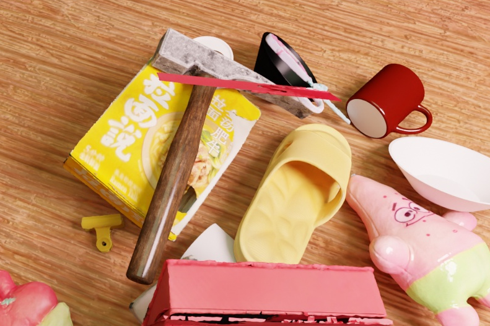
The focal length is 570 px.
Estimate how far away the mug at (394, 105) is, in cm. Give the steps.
Opposite edges: (346, 111), (430, 111)
Physical size ≈ 11.7 cm
Size in the image = 430 − 346 = 84 px
Depth = focal length × physical size ÷ size in the image = 570 × 11.7 ÷ 84 = 79.4 cm
